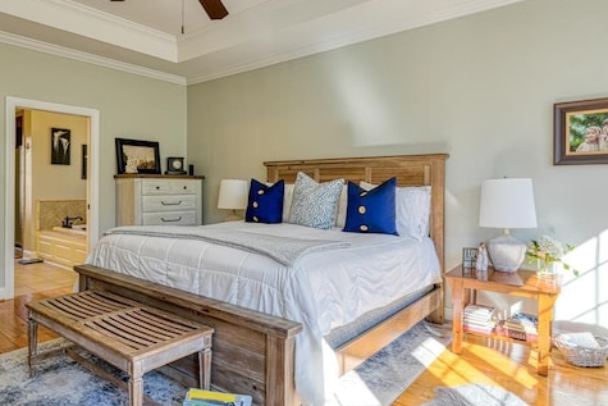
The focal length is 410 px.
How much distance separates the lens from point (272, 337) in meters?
1.74

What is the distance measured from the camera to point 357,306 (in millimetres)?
2193

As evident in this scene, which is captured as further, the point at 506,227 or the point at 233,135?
the point at 233,135

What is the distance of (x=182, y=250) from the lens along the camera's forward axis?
2336 millimetres

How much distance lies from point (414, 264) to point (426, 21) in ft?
6.72

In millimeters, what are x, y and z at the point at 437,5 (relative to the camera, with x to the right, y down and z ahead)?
(1050, -1568, 3310)

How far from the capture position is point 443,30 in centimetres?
344

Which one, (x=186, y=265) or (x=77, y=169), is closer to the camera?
(x=186, y=265)

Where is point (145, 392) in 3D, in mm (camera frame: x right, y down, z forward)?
(-852, 1012, 2189)

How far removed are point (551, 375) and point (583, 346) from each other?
1.06ft

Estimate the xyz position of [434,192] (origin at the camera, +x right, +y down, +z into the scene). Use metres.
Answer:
(1.06, -0.09, 3.45)

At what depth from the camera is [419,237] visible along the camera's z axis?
3.22 meters

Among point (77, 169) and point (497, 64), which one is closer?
point (497, 64)

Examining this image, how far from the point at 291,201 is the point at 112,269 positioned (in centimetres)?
166

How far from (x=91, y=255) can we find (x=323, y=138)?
7.87 feet

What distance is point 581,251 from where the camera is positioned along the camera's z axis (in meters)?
2.92

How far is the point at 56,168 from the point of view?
6619 millimetres

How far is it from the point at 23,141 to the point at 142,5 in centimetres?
427

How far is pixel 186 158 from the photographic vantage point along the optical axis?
551 centimetres

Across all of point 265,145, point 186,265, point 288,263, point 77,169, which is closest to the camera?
point 288,263

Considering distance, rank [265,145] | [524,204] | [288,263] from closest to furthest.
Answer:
[288,263] < [524,204] < [265,145]

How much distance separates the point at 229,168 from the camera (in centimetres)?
505

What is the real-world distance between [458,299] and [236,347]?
1647mm
